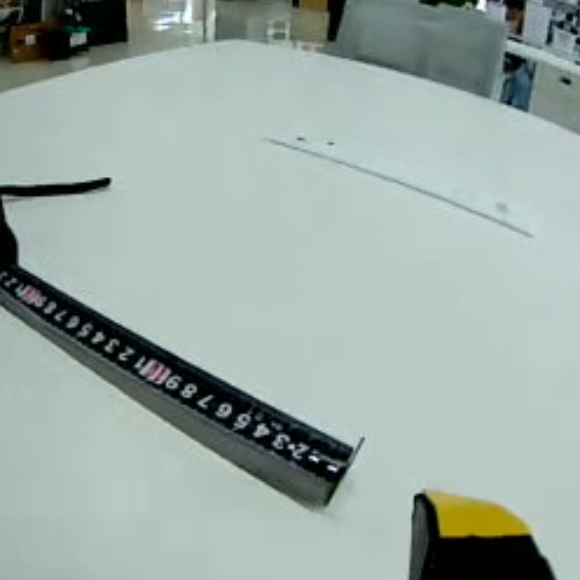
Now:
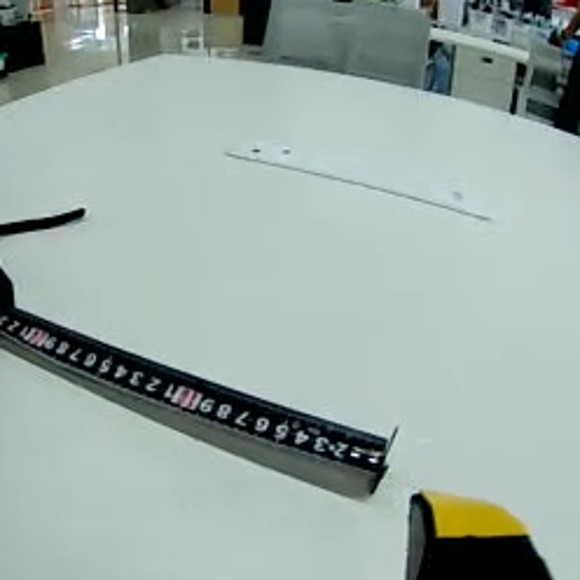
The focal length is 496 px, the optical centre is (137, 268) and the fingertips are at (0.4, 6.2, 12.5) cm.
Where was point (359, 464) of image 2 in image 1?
[316, 469]
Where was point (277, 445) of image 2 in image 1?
[236, 436]
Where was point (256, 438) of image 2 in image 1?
[216, 425]
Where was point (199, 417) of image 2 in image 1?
[165, 394]
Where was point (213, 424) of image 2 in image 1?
[178, 404]
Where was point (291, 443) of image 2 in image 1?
[250, 435]
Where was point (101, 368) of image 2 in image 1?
[81, 331]
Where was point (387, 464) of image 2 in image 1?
[345, 474]
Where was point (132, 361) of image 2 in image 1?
[110, 328]
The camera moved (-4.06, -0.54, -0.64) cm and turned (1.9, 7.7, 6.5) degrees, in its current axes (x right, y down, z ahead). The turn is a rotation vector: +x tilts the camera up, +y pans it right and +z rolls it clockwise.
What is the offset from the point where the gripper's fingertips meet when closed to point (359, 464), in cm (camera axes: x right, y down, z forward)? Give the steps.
Match in image 1: (316, 469)
Lens distortion: too large to triangulate
Depth by eye ≈ 19.0 cm
Right of the camera ≈ 9.8 cm
Down from the camera ≈ 8.6 cm
From the fingertips = (right, down, depth) - fingertips = (9.8, 8.6, 19.0) - (0.4, 6.2, 12.5) = (9.4, 2.4, 6.5) cm
Between the fingers? no
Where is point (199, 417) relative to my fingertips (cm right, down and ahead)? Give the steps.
Match in image 1: (165, 394)
Lens distortion: small
With the camera's turn undone = (165, 394) rotated by (-1.9, -7.7, -6.5) degrees = (113, 411)
Disparity in x = 113 - 199 = -86 px
Pixels from centre = 113 - 137 = -24 px
Depth = (focal length · move right - pixels from centre · move ahead) / disparity = (496 · (-4.06) - (-24) · (-0.64)) / (-86) = (-2013.76 - 15.36) / (-86) = -2029.12 / (-86) = 23.6 cm
Right of the camera ≈ 3.1 cm
Down from the camera ≈ 7.4 cm
From the fingertips = (right, down, depth) - fingertips = (3.1, 7.4, 23.6) - (0.4, 6.2, 12.5) = (2.7, 1.2, 11.1) cm
Between the fingers? no
